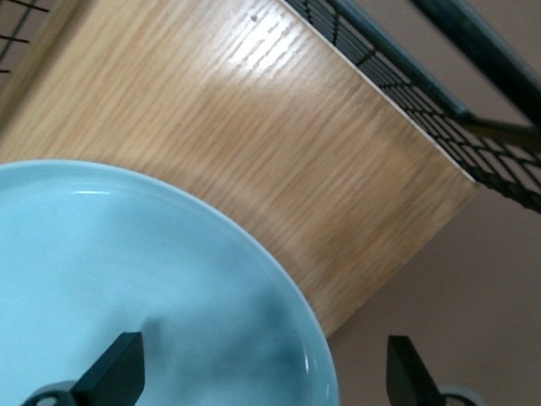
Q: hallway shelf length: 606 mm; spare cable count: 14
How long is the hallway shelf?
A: The hallway shelf is 606 mm long.
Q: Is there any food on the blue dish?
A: No, the part of the blue dish in view is empty.
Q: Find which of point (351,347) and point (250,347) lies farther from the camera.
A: Point (351,347).
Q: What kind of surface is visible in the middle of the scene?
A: It is a light wood-grain surface with a slightly shiny finish.
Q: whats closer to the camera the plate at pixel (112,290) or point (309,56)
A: Point (309,56).
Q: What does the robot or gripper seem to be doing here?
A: It seems to be handling or reaching for a blue dish, though the exact task isn't clear.
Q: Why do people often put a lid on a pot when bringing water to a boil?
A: A lid traps heat and steam, so the water boils sooner and less energy is wasted.
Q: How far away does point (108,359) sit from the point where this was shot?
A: 13.3 cm.
